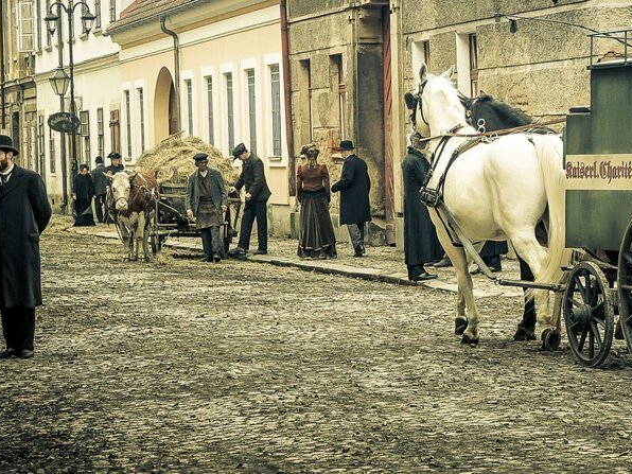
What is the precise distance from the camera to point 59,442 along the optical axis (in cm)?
905

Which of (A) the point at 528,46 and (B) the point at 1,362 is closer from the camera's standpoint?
(B) the point at 1,362

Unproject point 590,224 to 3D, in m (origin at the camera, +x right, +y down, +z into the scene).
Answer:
(1.91, -0.09, 11.62)

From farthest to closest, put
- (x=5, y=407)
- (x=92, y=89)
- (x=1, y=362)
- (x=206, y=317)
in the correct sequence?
(x=92, y=89), (x=206, y=317), (x=1, y=362), (x=5, y=407)

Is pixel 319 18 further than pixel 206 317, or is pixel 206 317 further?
pixel 319 18

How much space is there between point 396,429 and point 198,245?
22012mm

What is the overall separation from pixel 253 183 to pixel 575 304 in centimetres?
1580

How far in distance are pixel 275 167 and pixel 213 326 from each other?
728 inches

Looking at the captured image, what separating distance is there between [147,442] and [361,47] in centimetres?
2084

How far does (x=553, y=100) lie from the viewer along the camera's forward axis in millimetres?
21633

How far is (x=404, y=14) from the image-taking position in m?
26.8

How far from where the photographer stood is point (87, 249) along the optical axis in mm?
30841

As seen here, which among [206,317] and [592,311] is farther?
[206,317]

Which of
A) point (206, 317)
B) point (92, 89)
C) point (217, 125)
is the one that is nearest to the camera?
point (206, 317)

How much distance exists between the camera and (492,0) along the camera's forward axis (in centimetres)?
2355

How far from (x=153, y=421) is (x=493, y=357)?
3.48 m

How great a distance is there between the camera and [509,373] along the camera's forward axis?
11.4 metres

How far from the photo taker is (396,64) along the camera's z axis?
27.3 meters

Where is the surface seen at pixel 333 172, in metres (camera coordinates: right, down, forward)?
(0.32, -1.18, 30.26)

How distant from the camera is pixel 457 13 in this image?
81.2ft

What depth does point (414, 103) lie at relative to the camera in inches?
571

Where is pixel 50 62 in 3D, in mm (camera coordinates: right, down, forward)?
(-9118, -6006, 56925)

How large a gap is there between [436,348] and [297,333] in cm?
185
